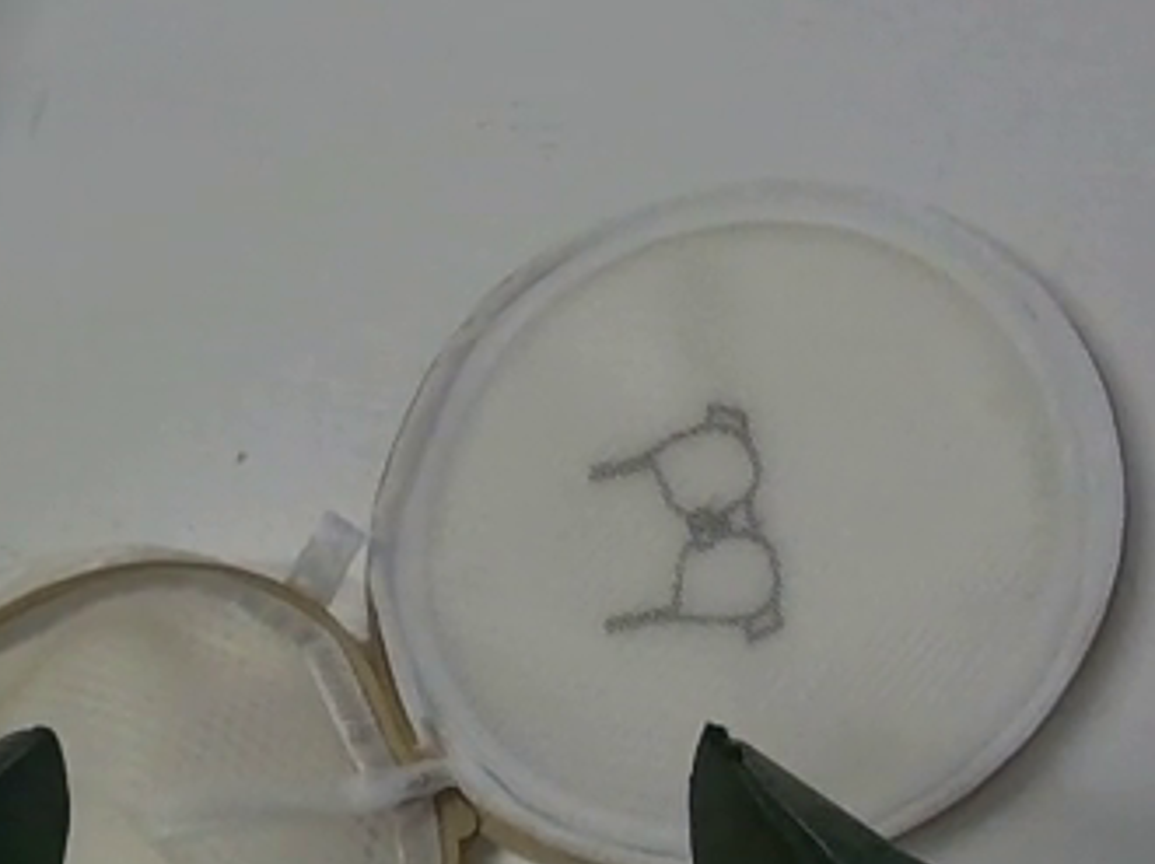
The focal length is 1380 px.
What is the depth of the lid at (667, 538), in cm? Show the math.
Actual span: about 16.4 cm
Endpoints: (372, 597), (1117, 450)
Span in pixels = sqrt((1117 - 372)^2 + (597 - 450)^2) = 759 px
Distance from the camera = focal length * actual span / span in pixels = 1380 * 16.4 / 759 = 29.8 cm
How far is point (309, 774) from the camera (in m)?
0.306
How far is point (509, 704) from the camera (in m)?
0.311
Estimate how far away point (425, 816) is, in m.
0.301
